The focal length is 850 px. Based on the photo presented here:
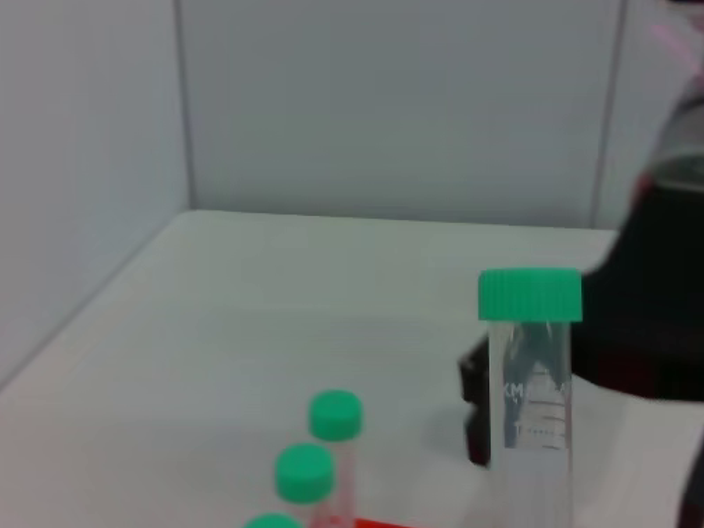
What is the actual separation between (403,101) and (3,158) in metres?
0.367

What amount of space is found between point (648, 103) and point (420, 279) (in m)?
0.253

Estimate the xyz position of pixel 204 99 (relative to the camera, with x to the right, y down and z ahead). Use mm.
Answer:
(-135, -150, 774)

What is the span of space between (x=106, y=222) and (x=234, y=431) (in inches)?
9.22

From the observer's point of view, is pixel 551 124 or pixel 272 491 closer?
pixel 272 491

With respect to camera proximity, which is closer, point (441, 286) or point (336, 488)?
point (336, 488)

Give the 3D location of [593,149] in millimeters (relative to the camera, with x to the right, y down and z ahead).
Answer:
(211, -100, 759)

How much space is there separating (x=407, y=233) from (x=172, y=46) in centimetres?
26.3

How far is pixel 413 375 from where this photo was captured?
552mm

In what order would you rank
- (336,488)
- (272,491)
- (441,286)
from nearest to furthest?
(336,488) → (272,491) → (441,286)

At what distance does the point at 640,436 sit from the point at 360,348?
18.4 centimetres

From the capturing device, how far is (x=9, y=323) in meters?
0.529

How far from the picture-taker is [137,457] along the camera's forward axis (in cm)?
46.9

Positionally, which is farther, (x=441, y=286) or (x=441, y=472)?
(x=441, y=286)

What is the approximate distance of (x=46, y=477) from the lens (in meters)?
0.453

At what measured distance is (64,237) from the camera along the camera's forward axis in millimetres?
587

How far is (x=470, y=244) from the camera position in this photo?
29.31 inches

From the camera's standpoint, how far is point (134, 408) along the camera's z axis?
510 mm

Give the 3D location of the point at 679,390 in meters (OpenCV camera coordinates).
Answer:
(0.134, 0.052, 0.356)

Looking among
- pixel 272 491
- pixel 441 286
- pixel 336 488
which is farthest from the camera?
pixel 441 286

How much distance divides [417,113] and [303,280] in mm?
197

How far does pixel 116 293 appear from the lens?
645 mm

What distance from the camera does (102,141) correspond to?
2.057 feet
